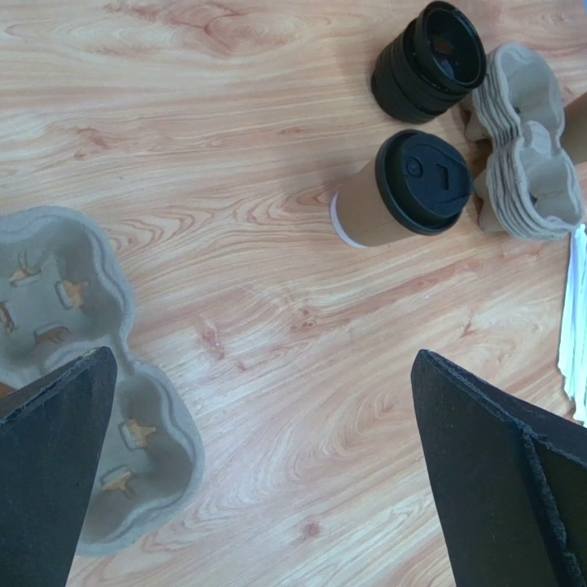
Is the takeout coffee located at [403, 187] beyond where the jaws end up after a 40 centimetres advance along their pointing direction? Nope.
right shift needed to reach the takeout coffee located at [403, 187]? Yep.
